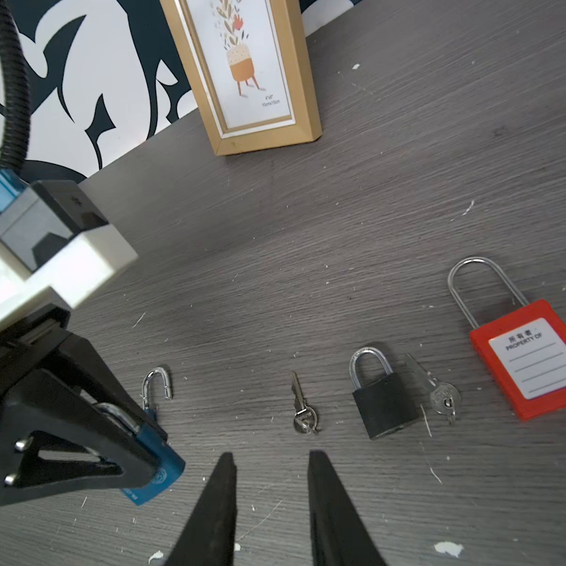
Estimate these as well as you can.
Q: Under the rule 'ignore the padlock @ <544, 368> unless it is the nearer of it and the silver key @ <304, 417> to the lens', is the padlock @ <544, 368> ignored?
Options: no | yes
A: no
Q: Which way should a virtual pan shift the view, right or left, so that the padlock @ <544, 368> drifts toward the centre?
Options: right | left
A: right
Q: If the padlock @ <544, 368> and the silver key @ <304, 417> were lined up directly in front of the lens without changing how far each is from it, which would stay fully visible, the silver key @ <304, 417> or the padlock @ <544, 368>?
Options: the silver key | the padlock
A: the padlock
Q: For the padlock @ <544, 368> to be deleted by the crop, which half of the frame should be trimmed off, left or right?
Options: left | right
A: right
